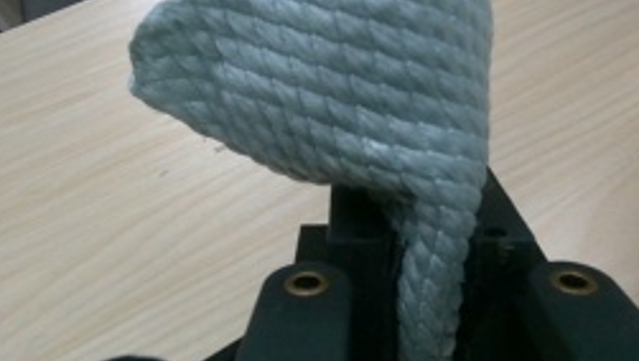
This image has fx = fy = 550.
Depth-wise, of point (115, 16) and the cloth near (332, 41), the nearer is the cloth near (332, 41).
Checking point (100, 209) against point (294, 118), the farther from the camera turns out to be point (100, 209).
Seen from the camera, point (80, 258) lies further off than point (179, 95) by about 186 mm.
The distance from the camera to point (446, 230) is 77 mm.
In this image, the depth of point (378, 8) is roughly 69 mm.
